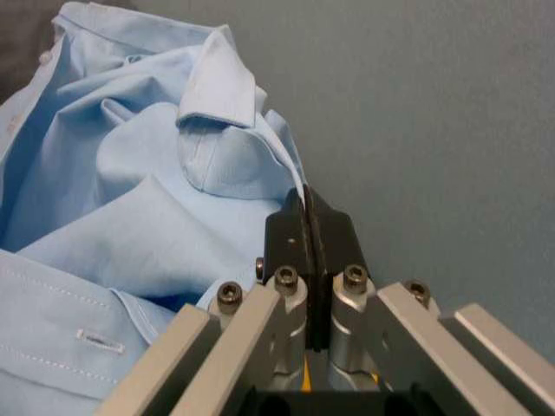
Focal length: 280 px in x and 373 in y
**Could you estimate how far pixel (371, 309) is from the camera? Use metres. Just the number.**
0.082

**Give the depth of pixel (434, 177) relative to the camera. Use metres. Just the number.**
0.344

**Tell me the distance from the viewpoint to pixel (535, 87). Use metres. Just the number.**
0.273

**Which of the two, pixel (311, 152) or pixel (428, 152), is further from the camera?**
pixel (311, 152)

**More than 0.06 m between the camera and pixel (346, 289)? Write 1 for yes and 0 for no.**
1

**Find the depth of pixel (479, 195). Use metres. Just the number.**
0.321

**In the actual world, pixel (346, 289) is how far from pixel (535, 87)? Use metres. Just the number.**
0.315

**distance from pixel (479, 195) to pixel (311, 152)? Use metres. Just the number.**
0.217

